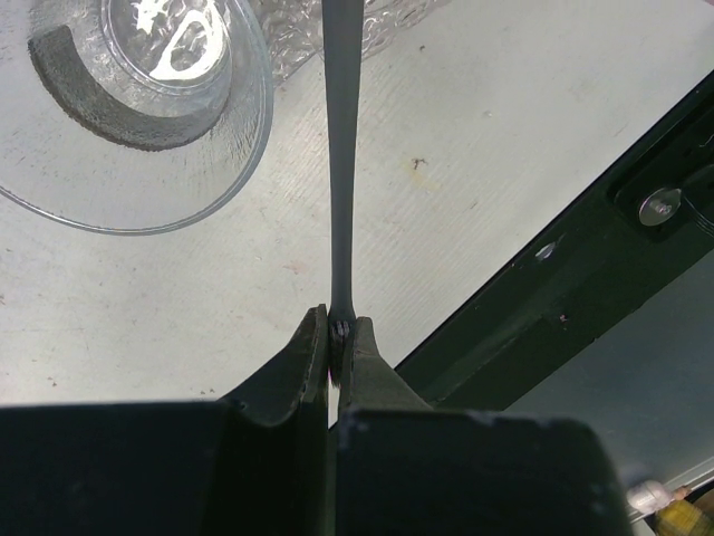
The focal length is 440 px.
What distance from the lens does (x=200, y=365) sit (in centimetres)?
32.4

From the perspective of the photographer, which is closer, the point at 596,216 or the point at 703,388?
the point at 596,216

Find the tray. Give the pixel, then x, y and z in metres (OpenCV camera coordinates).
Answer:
(385, 17), at (0.015, -0.121, 0.206)

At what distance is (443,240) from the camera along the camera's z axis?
0.958 feet

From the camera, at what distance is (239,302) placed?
11.60 inches

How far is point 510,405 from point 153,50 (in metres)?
0.40

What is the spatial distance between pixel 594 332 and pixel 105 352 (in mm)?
385

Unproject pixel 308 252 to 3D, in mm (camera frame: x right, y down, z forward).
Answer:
(-29, -13, 280)

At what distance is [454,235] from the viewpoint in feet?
0.95

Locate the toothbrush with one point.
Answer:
[341, 168]

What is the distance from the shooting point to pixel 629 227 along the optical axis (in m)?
0.31

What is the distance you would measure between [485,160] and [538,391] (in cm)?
25.4

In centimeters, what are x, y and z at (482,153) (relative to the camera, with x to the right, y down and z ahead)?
(7.5, -7.0, 25.8)

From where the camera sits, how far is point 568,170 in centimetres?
27.5

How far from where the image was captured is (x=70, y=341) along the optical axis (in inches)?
11.42

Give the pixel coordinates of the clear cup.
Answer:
[241,145]

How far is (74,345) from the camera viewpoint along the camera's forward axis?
0.29 m

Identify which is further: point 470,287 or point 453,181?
point 470,287

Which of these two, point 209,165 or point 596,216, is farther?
point 596,216

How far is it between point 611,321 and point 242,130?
35.8 cm
